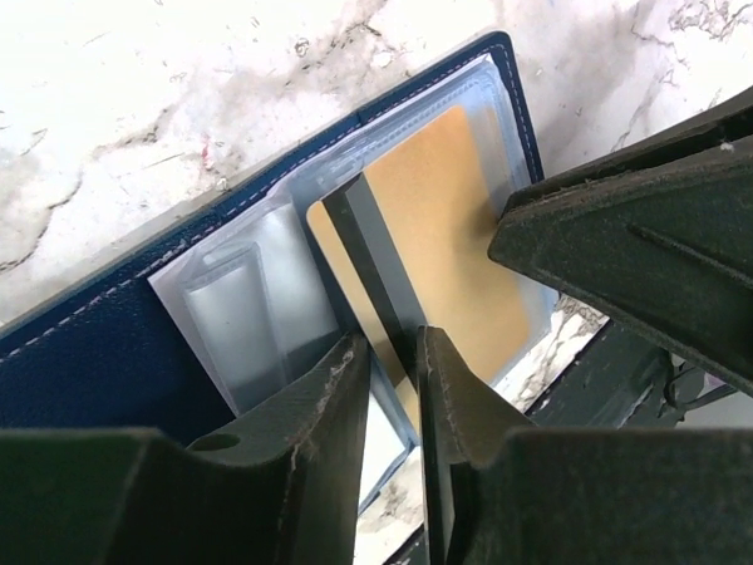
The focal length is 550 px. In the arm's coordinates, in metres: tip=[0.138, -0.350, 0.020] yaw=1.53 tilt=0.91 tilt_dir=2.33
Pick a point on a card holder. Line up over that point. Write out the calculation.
Card holder: pixel (89, 364)
Where the gripper would land: (388, 335)
Offset right in the picture: about -0.072 m
Offset up in the picture: about 0.012 m (measured parallel to the ground, though from here the point appears below the landing spot)
Picture right, in the arm's axes = (cos(yaw), sin(yaw)) = (cos(1.53), sin(1.53)) = (0.041, 0.999)
Picture up, in the arm's axes = (-sin(yaw), cos(yaw)) = (-0.999, 0.041)
Move = offset right * picture right + offset up * picture up = -0.072 * (0.041, 0.999) + 0.012 * (-0.999, 0.041) = (-0.015, -0.071) m
Target = tip + move = (0.138, -0.350) + (-0.015, -0.071) = (0.123, -0.421) m
Distance to move = sqrt((-0.015)^2 + (-0.071)^2) = 0.073 m
Lined up already (within 0.02 m)? 0.073 >= 0.02, so no
